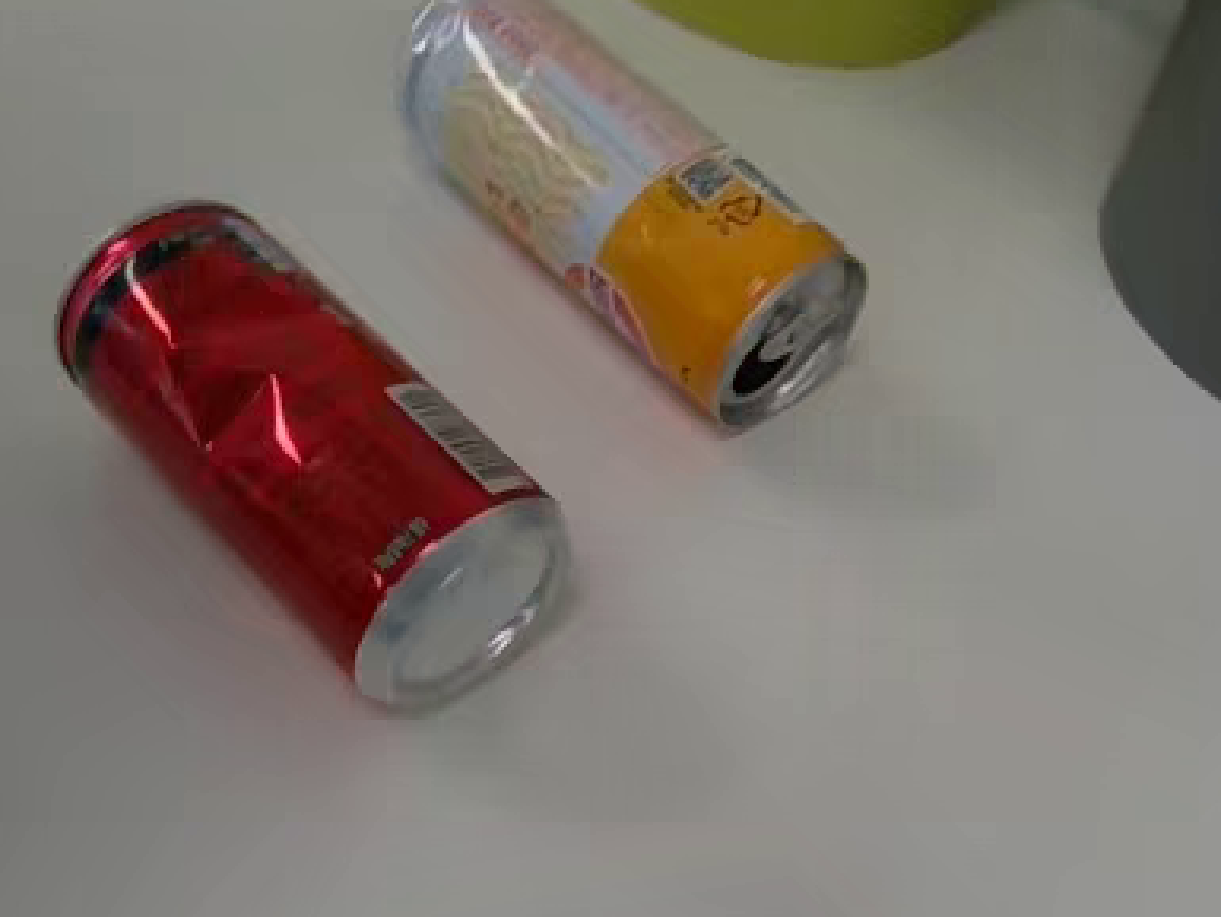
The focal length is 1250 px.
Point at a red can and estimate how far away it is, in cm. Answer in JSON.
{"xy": [417, 550], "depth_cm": 22.0}
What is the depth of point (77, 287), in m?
0.244
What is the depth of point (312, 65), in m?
0.371
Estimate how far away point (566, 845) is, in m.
0.250
